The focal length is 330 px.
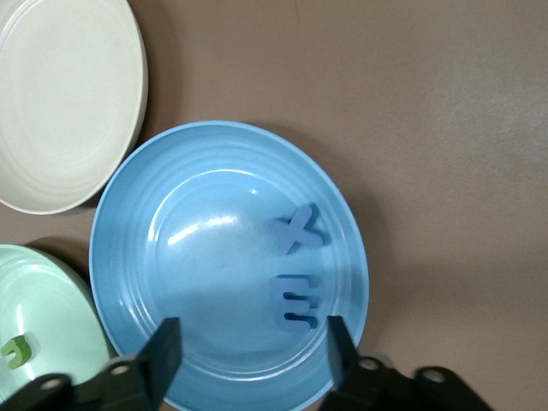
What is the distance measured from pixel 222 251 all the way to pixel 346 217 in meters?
0.090

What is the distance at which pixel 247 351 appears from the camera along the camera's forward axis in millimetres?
231

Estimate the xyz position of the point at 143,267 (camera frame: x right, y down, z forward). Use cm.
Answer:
(-10.0, 4.6, 25.0)

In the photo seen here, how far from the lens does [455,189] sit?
19.1 cm

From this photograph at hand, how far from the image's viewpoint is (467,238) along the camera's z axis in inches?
7.52

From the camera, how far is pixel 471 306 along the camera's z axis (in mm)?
193

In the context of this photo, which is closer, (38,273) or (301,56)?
(301,56)

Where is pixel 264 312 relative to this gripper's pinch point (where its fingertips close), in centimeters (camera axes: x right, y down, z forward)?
(0.3, 1.2, 6.3)

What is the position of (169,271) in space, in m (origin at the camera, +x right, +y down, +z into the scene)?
(-0.080, 0.048, 0.247)

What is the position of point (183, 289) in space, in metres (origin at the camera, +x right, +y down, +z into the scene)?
(-0.068, 0.061, 0.245)

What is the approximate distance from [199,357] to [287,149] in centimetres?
16.5

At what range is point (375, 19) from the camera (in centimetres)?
19.8

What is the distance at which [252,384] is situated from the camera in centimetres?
22.5

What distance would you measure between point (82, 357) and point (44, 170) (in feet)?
0.543

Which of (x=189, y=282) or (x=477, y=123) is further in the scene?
(x=189, y=282)

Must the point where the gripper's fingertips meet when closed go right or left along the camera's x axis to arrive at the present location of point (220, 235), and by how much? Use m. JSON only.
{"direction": "left", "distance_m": 0.028}

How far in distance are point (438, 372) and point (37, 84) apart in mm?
345

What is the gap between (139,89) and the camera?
23.0cm

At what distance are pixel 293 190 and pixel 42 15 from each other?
25.9 centimetres

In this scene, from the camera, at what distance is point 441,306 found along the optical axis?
0.648ft

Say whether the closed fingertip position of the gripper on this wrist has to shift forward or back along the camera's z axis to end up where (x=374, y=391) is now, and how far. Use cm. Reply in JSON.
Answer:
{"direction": "back", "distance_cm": 6.8}

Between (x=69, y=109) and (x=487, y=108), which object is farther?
(x=69, y=109)

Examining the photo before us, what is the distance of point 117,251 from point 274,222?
122 millimetres

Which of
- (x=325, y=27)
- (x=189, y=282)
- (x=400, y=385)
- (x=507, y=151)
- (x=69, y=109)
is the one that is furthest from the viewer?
(x=69, y=109)

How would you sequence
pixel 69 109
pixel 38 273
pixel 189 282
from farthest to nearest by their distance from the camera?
pixel 38 273, pixel 69 109, pixel 189 282

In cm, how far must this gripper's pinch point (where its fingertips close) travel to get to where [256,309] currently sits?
6.4

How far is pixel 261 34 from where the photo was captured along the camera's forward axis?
0.721 ft
